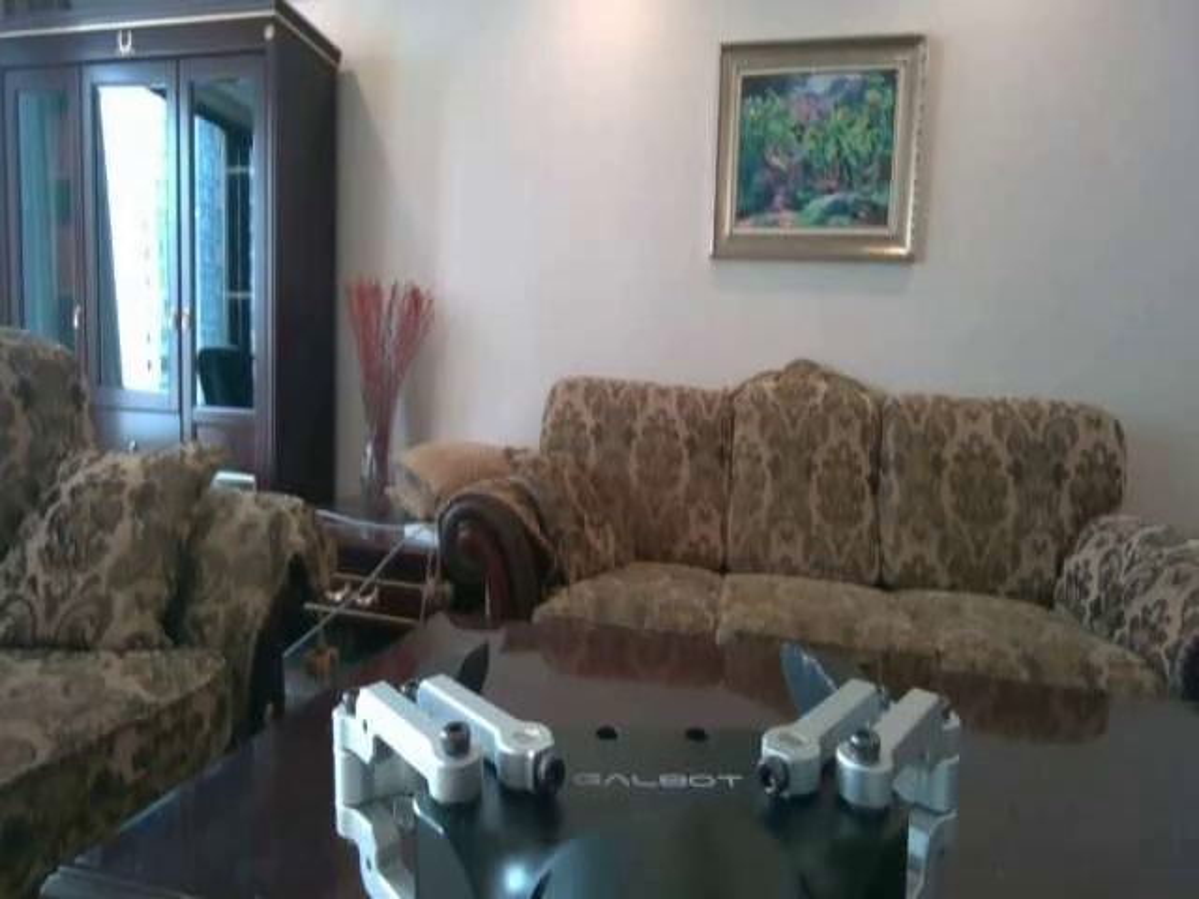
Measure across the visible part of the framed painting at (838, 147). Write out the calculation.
True span ≈ 78.2 cm
Endpoints: (719, 142), (921, 151)
Span in pixels = √((921 - 719)² + (151 - 142)²) = 202 px
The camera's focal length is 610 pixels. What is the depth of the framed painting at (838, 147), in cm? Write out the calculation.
Distance = focal length · true span / span in pixels = 610 · 78.2 / 202 = 236.1 cm
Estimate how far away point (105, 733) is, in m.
0.99
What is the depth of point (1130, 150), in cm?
222.2
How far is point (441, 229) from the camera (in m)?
2.84
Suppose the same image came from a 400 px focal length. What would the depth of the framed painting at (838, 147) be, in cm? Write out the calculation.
Distance = focal length · true span / span in pixels = 400 · 78.2 / 202 = 154.9 cm
